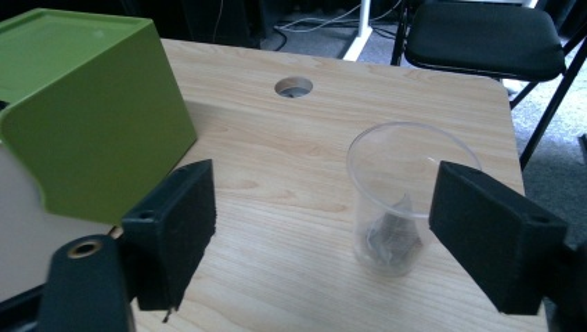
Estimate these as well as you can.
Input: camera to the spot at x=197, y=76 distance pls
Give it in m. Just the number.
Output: 0.427
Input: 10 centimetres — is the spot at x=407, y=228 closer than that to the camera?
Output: No
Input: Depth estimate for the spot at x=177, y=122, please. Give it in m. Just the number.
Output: 0.293
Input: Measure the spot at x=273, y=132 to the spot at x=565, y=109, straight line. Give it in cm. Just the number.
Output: 148.5
